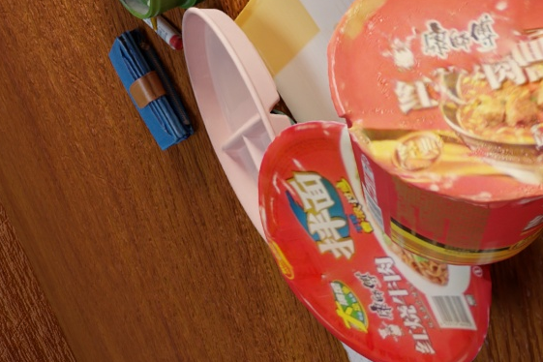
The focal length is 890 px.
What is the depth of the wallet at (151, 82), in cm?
99.3
